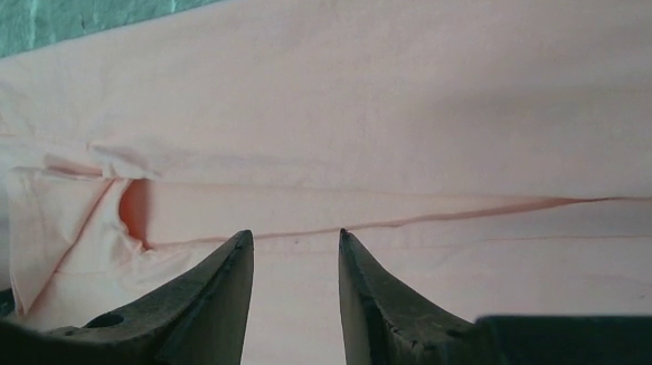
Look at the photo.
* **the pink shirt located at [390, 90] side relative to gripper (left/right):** right
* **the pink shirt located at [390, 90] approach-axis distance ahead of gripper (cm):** 10.6
